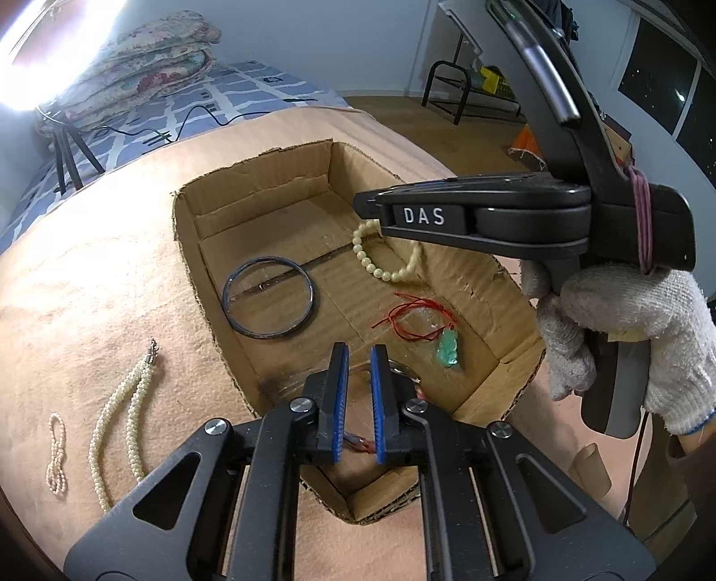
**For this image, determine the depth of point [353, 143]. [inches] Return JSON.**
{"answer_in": 15.2}

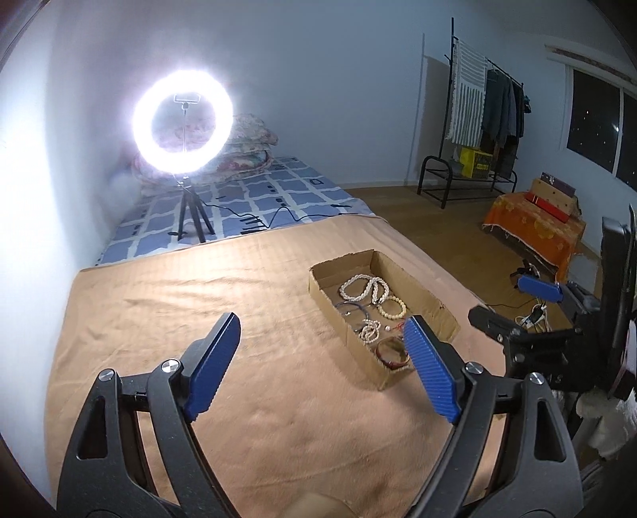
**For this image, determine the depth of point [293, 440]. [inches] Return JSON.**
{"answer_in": 10.1}

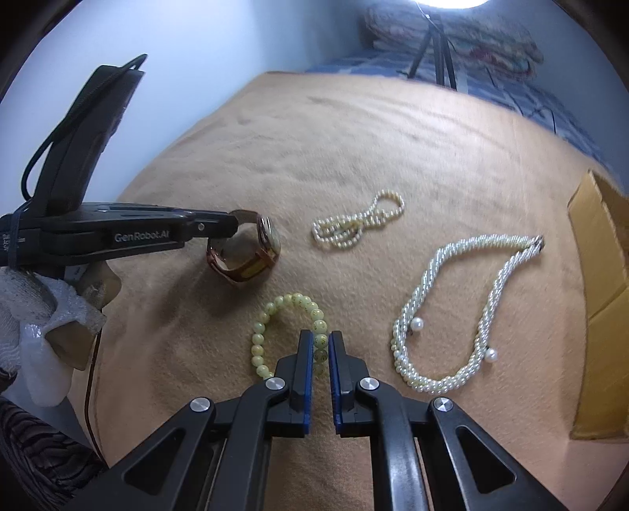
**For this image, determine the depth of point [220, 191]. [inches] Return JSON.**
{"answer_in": 8.8}

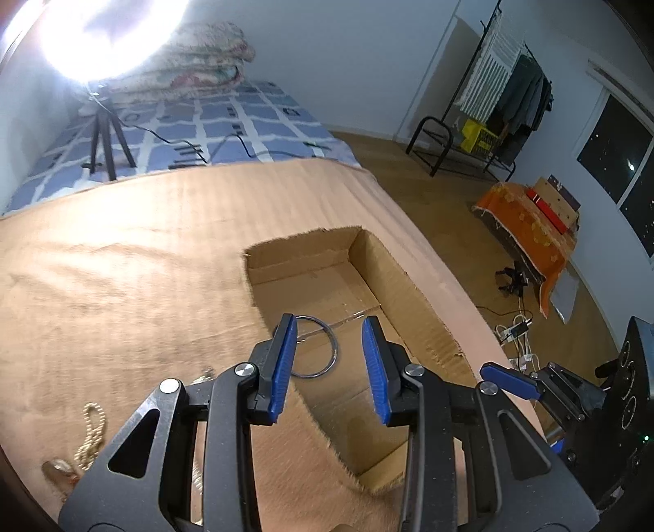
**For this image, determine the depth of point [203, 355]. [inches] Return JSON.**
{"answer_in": 8.8}

